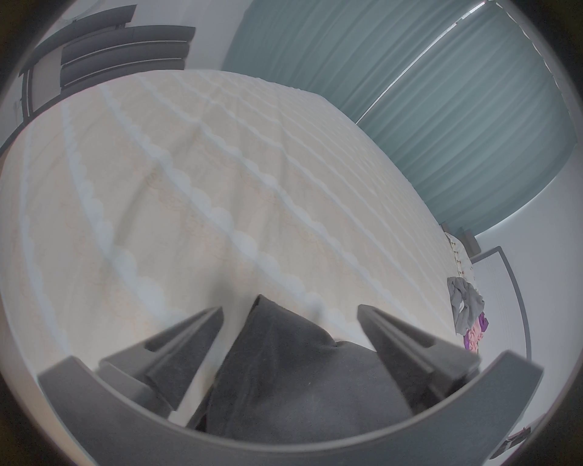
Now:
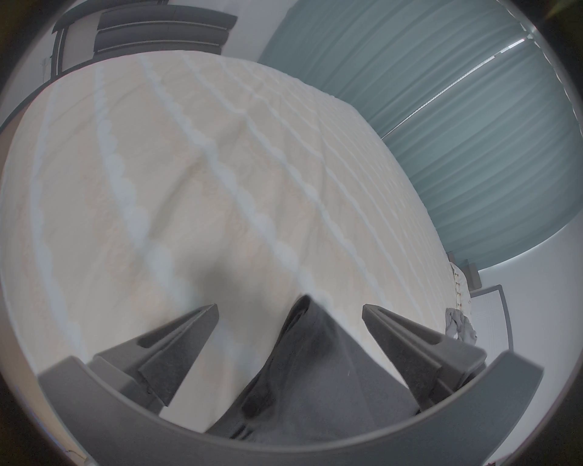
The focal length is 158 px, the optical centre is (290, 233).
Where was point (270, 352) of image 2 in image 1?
[238, 340]
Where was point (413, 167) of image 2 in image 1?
[392, 146]
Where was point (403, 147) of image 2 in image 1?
[379, 127]
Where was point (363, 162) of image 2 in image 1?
[332, 146]
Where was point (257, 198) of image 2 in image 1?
[212, 195]
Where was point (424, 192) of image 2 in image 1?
[407, 168]
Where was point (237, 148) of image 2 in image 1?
[191, 153]
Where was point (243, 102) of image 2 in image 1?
[198, 110]
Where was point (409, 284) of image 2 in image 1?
[399, 259]
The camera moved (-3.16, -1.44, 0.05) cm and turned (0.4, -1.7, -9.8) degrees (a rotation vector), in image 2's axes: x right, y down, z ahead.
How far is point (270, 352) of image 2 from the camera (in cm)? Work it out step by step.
Match in image 1: (238, 340)
Lens distortion: too large to triangulate
Depth: about 9.3 cm
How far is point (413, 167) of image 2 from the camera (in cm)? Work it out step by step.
Match in image 1: (392, 146)
Lens distortion: too large to triangulate
Depth: about 108.6 cm
